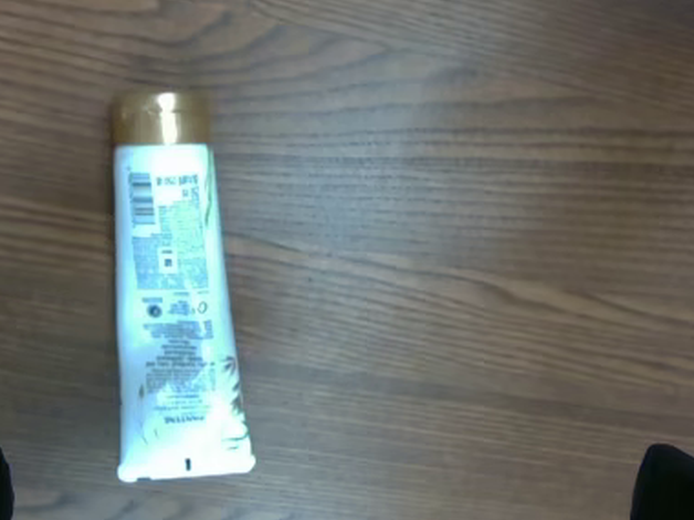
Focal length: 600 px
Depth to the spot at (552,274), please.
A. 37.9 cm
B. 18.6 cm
A
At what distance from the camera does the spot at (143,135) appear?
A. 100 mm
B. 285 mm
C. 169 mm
B
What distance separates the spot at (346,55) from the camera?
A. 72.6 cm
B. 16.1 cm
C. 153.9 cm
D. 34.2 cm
D
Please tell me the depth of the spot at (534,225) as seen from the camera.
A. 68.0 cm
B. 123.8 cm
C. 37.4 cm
C
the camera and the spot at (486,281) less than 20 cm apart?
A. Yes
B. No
B
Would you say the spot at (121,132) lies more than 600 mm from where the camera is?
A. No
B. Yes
A
